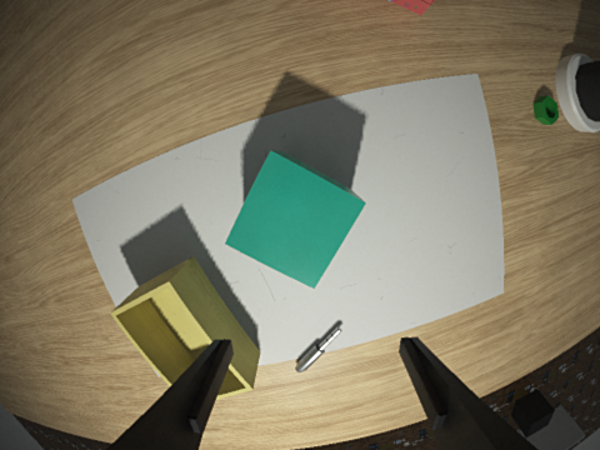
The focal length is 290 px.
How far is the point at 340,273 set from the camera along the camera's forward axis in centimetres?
24.3

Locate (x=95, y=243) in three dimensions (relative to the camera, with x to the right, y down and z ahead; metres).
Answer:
(-0.211, 0.018, 0.244)

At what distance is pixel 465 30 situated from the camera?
0.602 feet

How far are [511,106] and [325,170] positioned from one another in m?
0.189

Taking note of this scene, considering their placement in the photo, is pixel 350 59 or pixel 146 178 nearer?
pixel 350 59

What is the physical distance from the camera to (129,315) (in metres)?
0.220

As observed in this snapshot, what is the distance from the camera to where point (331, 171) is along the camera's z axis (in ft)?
0.727

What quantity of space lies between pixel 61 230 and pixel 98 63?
179mm

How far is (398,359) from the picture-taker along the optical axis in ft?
0.882

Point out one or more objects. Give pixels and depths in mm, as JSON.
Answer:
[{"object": "bin", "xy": [176, 334], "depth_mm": 263}, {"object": "block", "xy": [294, 219], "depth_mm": 171}, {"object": "plug", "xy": [316, 351], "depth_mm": 253}, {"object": "nut", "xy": [550, 109], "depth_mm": 189}]

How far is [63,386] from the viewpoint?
0.317 meters

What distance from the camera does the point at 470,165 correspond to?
215 millimetres

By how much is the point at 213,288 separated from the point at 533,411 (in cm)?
218.1

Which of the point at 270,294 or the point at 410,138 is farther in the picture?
the point at 270,294

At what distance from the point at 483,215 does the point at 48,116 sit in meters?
0.456

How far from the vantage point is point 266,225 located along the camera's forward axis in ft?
0.565

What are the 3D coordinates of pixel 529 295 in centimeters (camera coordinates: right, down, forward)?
(26.2, 8.3, 24.8)
